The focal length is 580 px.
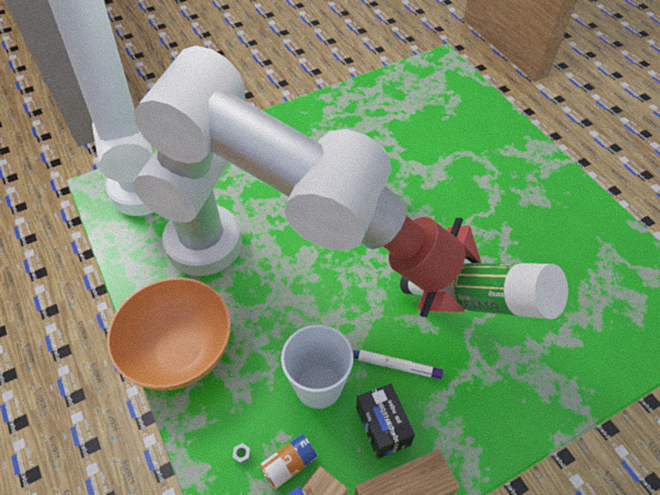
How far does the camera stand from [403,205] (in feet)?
2.061

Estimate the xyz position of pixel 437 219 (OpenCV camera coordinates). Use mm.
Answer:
(170, -45, 913)

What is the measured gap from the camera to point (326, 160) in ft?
1.912

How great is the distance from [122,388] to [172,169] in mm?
1248

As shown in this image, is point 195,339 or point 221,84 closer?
point 221,84

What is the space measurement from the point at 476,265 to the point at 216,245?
1.218 ft

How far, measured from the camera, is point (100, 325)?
1864mm

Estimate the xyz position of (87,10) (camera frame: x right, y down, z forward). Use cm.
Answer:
(-27.6, -27.0, 65.9)

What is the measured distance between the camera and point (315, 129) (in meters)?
1.032

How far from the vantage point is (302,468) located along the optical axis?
67.9 centimetres

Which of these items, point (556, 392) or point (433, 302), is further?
point (556, 392)

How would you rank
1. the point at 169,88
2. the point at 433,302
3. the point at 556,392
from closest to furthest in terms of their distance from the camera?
the point at 169,88 < the point at 433,302 < the point at 556,392

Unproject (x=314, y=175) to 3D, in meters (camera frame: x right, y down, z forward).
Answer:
(-0.015, -0.072, 0.574)

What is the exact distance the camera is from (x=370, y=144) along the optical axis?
59.9cm

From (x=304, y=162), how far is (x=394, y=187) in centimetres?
38.8

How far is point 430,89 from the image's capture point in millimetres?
1092

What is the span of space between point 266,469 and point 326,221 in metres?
0.300

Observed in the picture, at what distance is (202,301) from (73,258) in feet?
4.642

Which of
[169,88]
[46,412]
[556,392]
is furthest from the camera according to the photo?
[46,412]

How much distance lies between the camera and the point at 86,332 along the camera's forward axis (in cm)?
184.9

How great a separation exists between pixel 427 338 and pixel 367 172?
1.004 feet

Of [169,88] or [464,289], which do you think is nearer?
[169,88]
